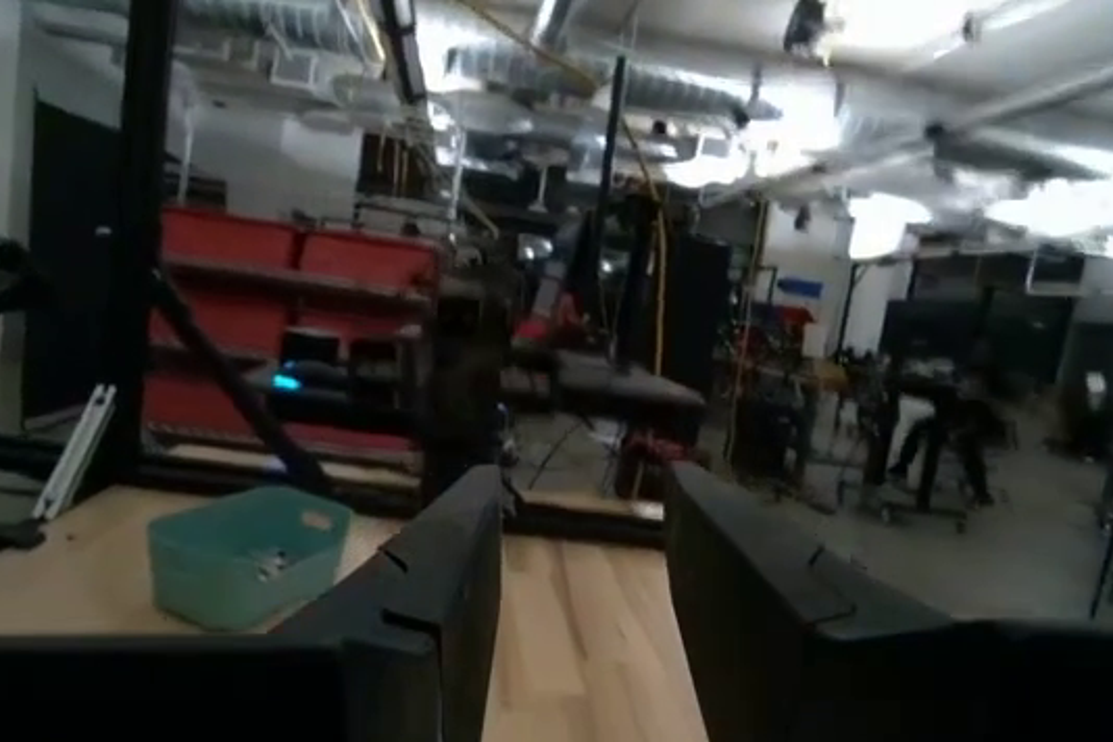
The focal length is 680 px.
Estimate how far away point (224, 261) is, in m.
2.429
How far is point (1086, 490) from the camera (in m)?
4.599
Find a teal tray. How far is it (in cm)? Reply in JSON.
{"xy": [257, 540], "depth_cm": 60.3}
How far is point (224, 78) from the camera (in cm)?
434.8
